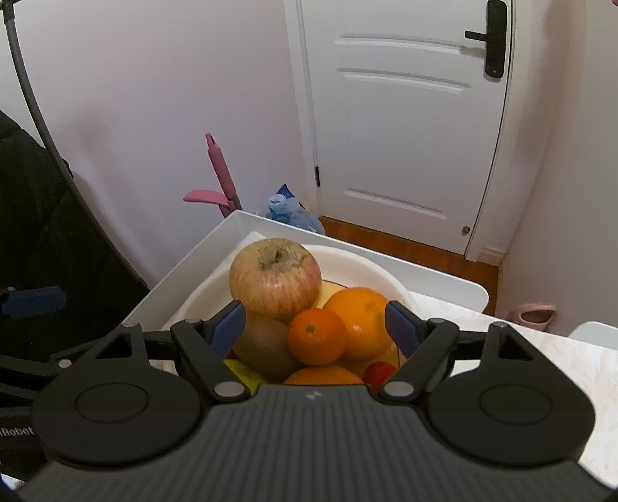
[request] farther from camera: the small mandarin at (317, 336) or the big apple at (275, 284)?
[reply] the big apple
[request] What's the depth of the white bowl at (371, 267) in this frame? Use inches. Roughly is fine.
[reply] about 9 in
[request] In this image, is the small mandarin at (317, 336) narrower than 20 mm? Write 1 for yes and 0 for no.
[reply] 0
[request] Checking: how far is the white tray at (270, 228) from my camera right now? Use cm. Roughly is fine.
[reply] about 30 cm
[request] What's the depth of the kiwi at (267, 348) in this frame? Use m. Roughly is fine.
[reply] about 0.17 m
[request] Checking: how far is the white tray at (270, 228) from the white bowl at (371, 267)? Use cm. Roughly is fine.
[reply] about 12 cm
